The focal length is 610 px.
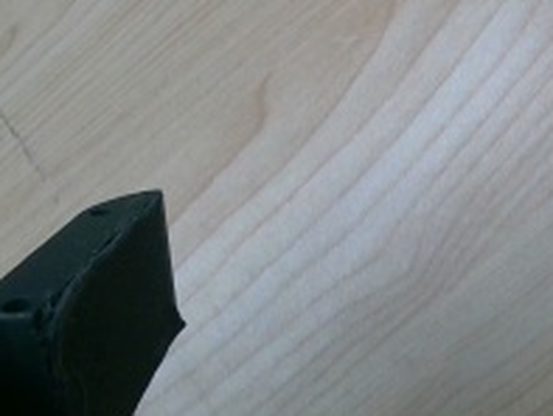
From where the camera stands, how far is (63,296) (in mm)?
74

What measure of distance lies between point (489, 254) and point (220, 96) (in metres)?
0.094

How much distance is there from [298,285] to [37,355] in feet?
0.304

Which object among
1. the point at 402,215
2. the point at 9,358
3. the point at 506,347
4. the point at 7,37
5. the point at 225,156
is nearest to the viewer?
the point at 9,358

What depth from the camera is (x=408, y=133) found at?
161mm

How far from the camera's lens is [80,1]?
0.754ft

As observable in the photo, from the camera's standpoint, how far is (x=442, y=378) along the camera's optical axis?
0.135 m

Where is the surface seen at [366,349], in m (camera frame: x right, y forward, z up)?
(0.022, 0.144, -0.034)

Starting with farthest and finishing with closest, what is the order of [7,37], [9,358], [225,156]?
[7,37] → [225,156] → [9,358]

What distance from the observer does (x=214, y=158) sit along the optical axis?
182 mm

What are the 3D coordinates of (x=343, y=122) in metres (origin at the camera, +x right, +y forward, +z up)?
(0.019, 0.170, 0.024)

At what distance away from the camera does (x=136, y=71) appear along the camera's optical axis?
20.6 centimetres

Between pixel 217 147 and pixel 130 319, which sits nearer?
pixel 130 319

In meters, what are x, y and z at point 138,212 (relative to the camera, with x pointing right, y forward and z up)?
(-0.020, 0.095, -0.001)

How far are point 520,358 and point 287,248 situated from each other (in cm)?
6.6

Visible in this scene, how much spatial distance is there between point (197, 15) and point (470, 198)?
0.359ft

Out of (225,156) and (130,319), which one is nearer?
(130,319)

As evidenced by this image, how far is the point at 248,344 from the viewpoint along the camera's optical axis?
0.516ft

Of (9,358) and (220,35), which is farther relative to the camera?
(220,35)

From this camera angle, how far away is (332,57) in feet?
0.587

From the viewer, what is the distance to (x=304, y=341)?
0.152 metres

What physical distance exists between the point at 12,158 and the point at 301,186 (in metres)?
0.103

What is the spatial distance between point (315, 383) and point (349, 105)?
7.6cm
